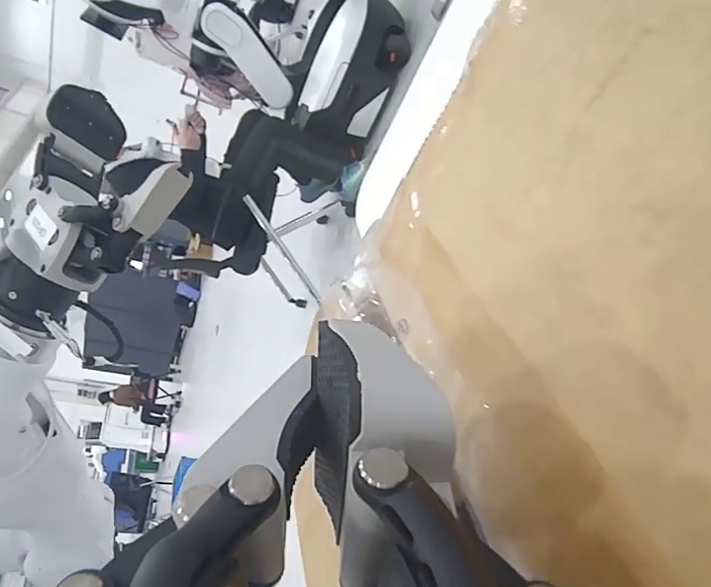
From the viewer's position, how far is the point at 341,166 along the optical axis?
200.2 cm

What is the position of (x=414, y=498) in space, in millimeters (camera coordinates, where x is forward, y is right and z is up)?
(78, 10, -35)

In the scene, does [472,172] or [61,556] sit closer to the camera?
[472,172]

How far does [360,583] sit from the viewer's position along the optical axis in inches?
3.40

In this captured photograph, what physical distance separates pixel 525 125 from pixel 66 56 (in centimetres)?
706.3

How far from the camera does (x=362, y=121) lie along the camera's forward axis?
2045 mm

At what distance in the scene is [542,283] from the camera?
0.116 metres

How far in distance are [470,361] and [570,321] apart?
0.104ft

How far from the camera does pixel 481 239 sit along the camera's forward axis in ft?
0.461

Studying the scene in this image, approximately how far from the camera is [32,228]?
302mm

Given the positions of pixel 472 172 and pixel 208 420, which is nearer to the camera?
pixel 472 172

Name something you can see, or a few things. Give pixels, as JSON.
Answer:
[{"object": "cardboard box", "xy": [699, 300]}]

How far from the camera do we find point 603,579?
85 mm

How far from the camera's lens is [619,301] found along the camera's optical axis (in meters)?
0.098

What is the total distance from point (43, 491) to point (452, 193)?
412 mm

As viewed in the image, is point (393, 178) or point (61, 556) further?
point (393, 178)

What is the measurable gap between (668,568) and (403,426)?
52 millimetres

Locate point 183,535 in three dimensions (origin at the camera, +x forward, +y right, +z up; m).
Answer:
(0.069, -0.028, -0.038)
